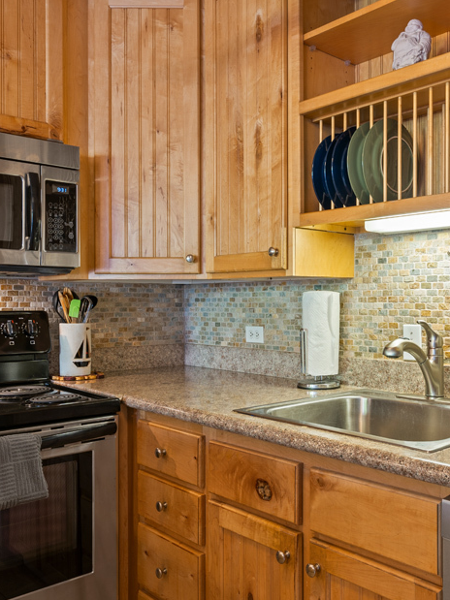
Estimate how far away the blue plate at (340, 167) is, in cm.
191.0
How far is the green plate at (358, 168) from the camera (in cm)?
186.2
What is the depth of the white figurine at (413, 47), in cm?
178.2
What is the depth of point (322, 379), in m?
2.144
